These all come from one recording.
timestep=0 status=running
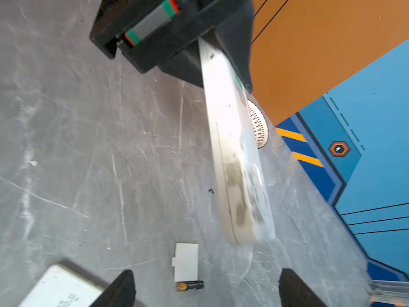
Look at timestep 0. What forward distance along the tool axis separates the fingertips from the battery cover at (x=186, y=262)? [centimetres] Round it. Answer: roughly 15 cm
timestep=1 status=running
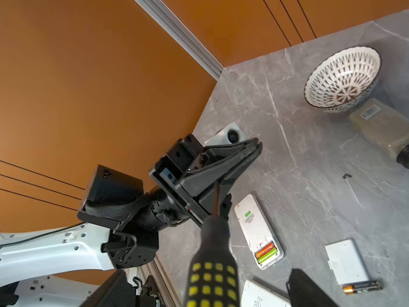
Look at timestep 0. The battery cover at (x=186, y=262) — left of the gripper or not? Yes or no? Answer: yes
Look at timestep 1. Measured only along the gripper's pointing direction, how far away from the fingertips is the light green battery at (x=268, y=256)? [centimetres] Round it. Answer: roughly 19 cm
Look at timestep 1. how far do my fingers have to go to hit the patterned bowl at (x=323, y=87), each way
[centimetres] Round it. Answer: 24 cm right, 5 cm up, 35 cm forward
